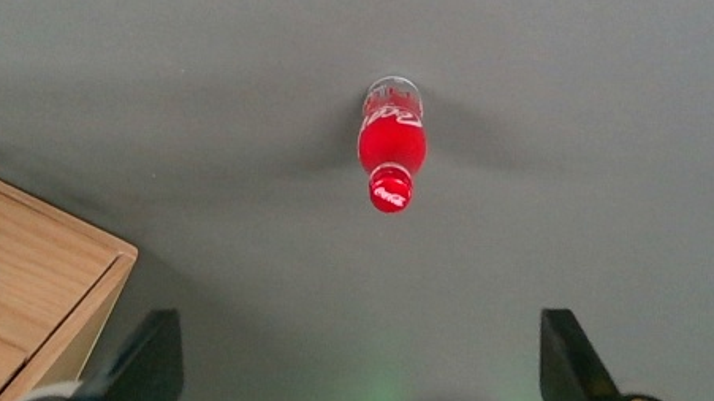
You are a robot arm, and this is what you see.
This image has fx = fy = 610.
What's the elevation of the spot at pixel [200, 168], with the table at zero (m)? 0.000 m
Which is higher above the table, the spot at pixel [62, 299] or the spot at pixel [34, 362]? the spot at pixel [34, 362]
